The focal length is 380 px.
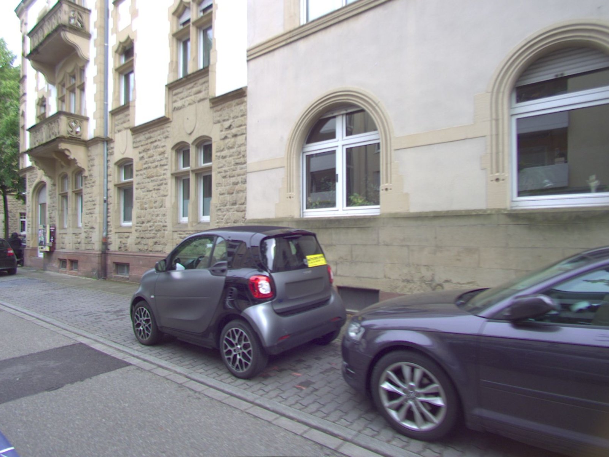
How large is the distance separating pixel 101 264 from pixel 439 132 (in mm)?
10929

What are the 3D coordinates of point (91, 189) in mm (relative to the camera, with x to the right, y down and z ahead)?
(-7216, -1296, 12339)

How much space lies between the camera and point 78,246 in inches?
512

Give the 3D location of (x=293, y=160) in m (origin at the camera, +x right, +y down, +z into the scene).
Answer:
(-0.22, -1.31, 7.50)

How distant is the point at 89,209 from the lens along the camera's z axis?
12389 millimetres

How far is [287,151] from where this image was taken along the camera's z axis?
24.8 feet

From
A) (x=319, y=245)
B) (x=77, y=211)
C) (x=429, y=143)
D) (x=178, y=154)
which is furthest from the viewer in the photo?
(x=77, y=211)

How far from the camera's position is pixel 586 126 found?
797 centimetres

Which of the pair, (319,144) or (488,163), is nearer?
(488,163)

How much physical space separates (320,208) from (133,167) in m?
8.00

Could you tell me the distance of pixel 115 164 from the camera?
12.0 meters

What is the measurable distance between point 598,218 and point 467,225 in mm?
1414

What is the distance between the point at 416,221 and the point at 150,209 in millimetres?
7599

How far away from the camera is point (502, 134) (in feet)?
17.7

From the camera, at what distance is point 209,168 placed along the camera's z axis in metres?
9.28

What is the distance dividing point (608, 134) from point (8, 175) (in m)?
28.2

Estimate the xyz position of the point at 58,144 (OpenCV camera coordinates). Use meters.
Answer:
(-8.13, -2.69, 11.96)

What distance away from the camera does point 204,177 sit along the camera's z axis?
9.68 metres

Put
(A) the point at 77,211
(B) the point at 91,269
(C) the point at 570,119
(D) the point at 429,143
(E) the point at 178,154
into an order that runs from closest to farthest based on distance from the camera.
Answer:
1. (D) the point at 429,143
2. (C) the point at 570,119
3. (E) the point at 178,154
4. (B) the point at 91,269
5. (A) the point at 77,211

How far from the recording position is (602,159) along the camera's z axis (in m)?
7.84

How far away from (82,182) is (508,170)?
13.8m

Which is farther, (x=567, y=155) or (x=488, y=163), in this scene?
(x=567, y=155)

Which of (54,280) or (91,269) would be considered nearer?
(54,280)
